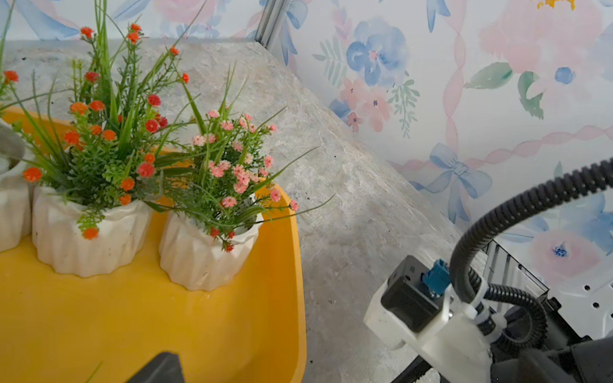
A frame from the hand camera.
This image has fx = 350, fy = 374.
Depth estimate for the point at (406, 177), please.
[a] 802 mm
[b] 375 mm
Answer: a
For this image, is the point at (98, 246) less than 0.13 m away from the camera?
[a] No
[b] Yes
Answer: a
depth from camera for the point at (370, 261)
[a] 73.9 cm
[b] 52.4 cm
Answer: b
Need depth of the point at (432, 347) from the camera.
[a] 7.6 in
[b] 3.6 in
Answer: a
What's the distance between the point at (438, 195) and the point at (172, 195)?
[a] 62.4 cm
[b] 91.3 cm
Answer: a
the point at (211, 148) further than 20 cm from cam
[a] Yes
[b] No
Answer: a
